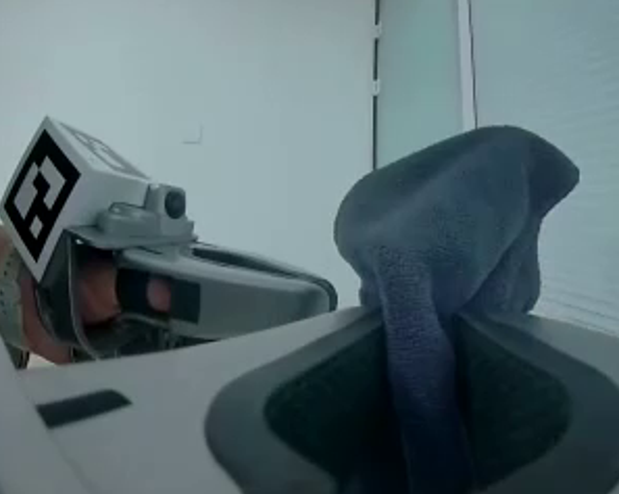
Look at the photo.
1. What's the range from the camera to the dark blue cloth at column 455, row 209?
Approx. 0.093 m.
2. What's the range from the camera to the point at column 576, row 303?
Approx. 0.431 m.
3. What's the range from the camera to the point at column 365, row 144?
Approx. 1.559 m.
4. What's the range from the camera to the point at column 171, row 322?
Approx. 0.158 m.
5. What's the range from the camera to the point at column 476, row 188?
Approx. 0.092 m.
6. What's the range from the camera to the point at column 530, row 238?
Approx. 0.097 m.
